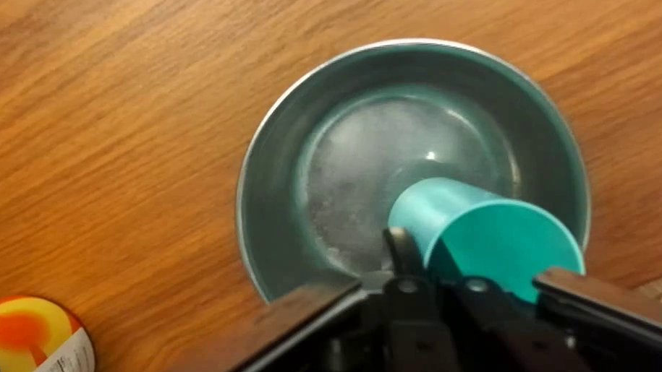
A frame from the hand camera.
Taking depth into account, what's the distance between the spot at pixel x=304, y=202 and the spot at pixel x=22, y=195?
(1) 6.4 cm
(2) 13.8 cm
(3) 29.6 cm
2
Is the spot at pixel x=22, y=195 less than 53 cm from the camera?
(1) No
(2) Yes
2
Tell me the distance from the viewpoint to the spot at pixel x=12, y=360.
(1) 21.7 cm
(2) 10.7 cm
1
